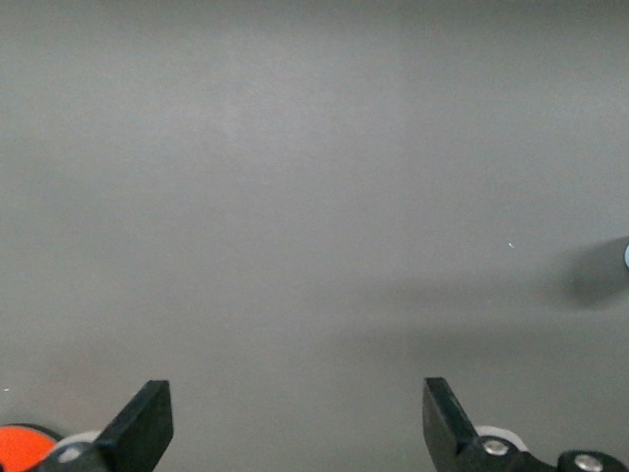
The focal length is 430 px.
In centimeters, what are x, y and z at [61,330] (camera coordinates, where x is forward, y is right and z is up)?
(59.8, -34.9, -13.1)

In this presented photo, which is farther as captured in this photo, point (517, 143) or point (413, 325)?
point (413, 325)

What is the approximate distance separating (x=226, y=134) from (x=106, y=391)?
396 millimetres

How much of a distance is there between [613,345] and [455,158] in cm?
32.6

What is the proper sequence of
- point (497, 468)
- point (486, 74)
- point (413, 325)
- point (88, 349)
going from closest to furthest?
point (497, 468)
point (486, 74)
point (413, 325)
point (88, 349)

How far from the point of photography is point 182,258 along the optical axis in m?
0.57

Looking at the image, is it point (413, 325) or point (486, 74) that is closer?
point (486, 74)

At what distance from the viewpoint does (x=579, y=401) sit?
0.56 metres

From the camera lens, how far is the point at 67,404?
2.012 feet

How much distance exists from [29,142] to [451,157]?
0.54m

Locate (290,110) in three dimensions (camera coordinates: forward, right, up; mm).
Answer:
(534, -29, 155)

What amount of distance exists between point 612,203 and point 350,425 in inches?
17.58

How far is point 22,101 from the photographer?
55.6 cm

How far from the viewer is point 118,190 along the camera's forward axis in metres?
0.56

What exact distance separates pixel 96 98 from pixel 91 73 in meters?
0.03

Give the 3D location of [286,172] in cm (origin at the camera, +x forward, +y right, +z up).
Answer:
(54.5, -3.5, 8.0)

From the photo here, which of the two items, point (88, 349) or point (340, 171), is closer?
point (340, 171)

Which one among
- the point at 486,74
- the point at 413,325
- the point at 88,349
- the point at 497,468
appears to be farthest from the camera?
the point at 88,349

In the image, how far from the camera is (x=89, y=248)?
57.8 centimetres

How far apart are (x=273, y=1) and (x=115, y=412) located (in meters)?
0.59

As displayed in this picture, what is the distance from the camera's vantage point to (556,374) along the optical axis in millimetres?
558

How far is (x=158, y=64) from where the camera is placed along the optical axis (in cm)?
53.7

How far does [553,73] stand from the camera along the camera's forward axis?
0.51 meters
